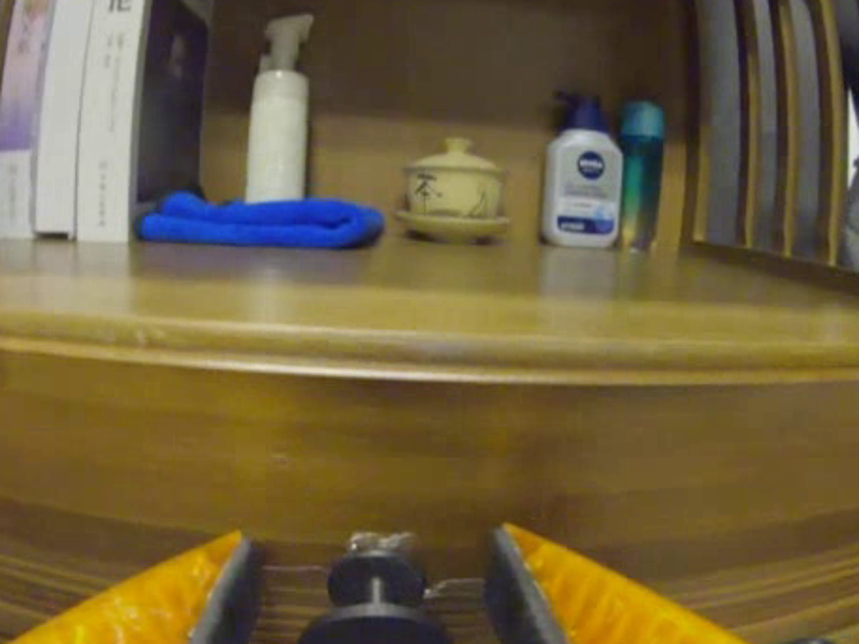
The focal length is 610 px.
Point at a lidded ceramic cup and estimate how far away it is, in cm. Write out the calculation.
Location: (454, 189)
Edge pixels: (405, 186), (503, 193)
Span in the image = √((503 − 405)² + (193 − 186)²) = 98 px
Real span ≈ 6.9 cm
Distance from the camera = focal length × real span ÷ span in the image = 610 × 6.9 ÷ 98 = 42.9 cm
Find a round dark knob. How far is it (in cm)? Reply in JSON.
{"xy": [375, 641], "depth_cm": 11.3}
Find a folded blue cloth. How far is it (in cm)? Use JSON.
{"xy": [262, 221], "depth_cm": 35.6}
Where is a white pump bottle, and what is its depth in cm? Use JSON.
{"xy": [279, 113], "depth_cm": 43.2}
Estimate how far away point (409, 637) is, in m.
0.11
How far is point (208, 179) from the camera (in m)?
0.49
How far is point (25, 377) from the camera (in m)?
0.15
